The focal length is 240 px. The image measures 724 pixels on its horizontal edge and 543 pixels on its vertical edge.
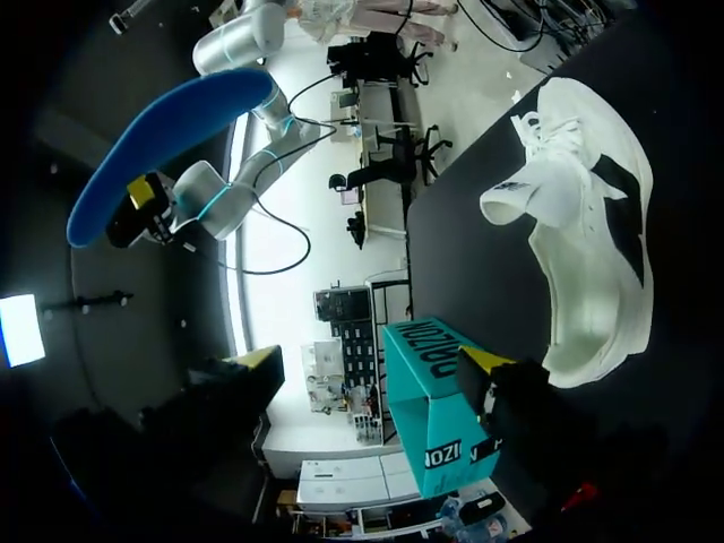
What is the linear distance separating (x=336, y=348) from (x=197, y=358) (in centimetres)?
203.3

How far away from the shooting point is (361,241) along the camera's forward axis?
2.872 m

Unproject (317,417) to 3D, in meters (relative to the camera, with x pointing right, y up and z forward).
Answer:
(-0.775, -2.405, 3.176)

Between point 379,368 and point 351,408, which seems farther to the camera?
point 351,408

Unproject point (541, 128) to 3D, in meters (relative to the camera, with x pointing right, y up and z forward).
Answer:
(0.149, 0.117, 0.136)

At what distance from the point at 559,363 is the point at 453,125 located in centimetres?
221.8

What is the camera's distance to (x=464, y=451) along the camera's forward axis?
0.283 m

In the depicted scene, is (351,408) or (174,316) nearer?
(174,316)

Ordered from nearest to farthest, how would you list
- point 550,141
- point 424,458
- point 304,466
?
point 550,141 < point 424,458 < point 304,466

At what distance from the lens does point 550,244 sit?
0.482 feet

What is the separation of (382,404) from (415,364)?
325.3cm

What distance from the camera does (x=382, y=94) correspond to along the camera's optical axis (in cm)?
304.5

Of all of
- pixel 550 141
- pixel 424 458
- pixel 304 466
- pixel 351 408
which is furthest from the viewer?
pixel 351 408

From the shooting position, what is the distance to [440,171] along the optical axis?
2.171 meters

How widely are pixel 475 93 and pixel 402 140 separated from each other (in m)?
0.798

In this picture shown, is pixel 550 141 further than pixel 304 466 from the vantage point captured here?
No

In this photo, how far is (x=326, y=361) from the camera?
2787 mm

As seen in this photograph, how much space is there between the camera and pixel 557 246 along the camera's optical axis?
5.69 inches

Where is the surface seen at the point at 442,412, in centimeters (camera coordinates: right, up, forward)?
(10.7, -20.5, 27.7)

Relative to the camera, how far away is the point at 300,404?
10.318ft

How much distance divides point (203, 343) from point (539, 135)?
373.2 centimetres

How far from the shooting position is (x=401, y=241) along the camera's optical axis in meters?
3.145

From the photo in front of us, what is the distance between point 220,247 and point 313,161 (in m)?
1.718
